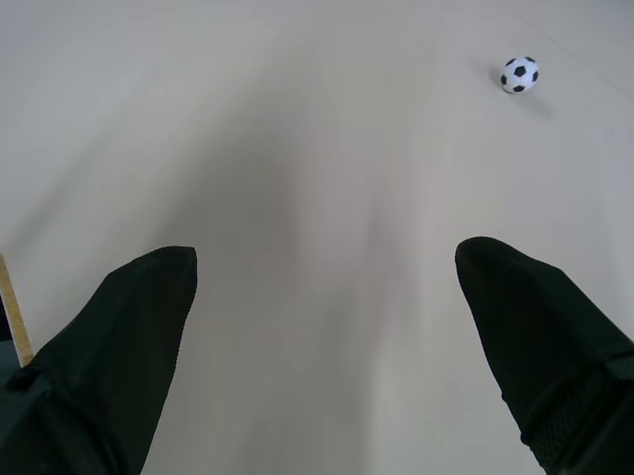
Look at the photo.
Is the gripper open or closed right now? The gripper is open, with its two dark fingers spread wide apart.
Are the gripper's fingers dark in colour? Yes, they are.
From where the camera is, is the surface at (323, 437) the more distant one compared to the ball located at (519, 73)? (Y/N) N
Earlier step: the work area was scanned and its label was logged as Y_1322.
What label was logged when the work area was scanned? Y_1322
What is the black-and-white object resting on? A pale, plain surface.
